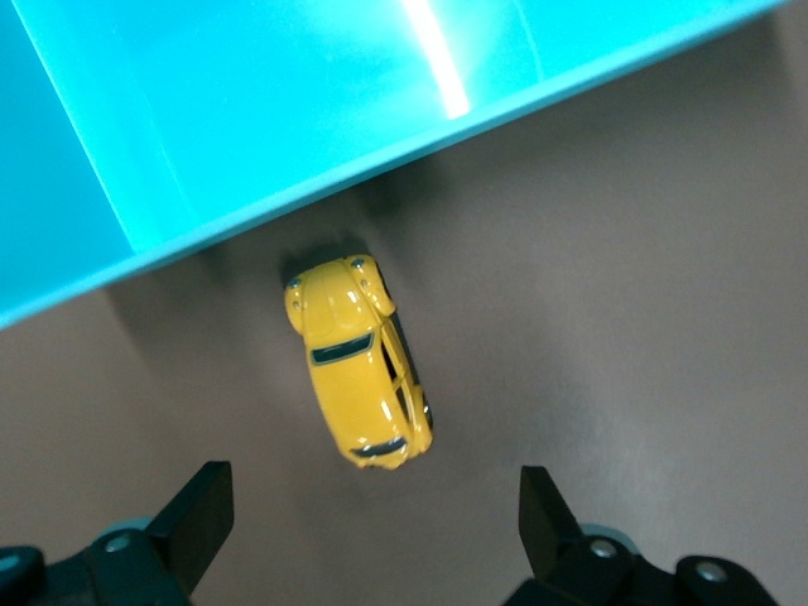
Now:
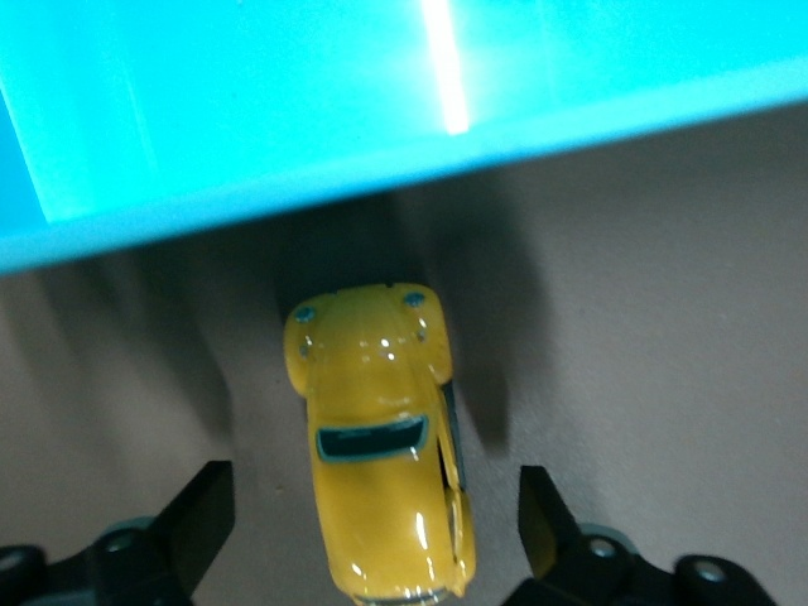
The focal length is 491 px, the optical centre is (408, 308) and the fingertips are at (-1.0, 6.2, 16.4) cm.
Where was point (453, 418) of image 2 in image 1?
[401, 337]
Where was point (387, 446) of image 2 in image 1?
[351, 351]
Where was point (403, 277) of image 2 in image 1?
[354, 251]
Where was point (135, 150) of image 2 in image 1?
[177, 196]
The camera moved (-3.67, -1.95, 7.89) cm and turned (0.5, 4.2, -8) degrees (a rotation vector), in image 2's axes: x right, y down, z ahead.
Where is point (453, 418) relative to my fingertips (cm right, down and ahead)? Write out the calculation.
In image 1: (401, 337)
Lens distortion: small
With the camera's turn undone = (401, 337) rotated by (-0.5, -4.2, 8) degrees = (361, 338)
Shift in x = 361 - 453 = -92 px
Pixels from centre = 361 - 408 = -47 px
Depth = (focal length * move right - pixels from centre * move ahead) / shift = (491 * (-3.67) - (-47) * 7.89) / (-92) = (-1801.97 - (-370.83)) / (-92) = -1431.14 / (-92) = 15.6 cm
Right of the camera = (x - centre x) * depth / focal length = (453 - 408) * 15.6 / 491 = 1.4 cm
Down from the camera = (y - centre y) * depth / focal length = (418 - 308) * 15.6 / 491 = 3.5 cm
From the fingertips = (right, down, depth) - fingertips = (1.4, 3.5, 15.6) - (-1.0, 6.2, 16.4) = (2.4, -2.7, -0.8) cm
Between the fingers? no
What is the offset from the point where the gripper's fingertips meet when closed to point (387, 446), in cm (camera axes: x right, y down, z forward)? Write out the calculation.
In image 1: (351, 351)
Lens distortion: small
With the camera's turn undone = (351, 351) rotated by (-0.5, -4.2, 8) degrees = (308, 345)
Shift in y = 345 - 446 = -101 px
Pixels from centre = 345 - 308 = 37 px
Depth = (focal length * move down - pixels from centre * move ahead) / shift = (491 * (-1.95) - 37 * 7.89) / (-101) = (-957.45 - 291.93) / (-101) = -1249.38 / (-101) = 12.4 cm
Right of the camera = (x - centre x) * depth / focal length = (387 - 408) * 12.4 / 491 = -0.5 cm
Down from the camera = (y - centre y) * depth / focal length = (446 - 308) * 12.4 / 491 = 3.5 cm
From the fingertips = (right, down, depth) - fingertips = (-0.5, 3.5, 12.4) - (-1.0, 6.2, 16.4) = (0.5, -2.7, -4.0) cm
Between the fingers? no
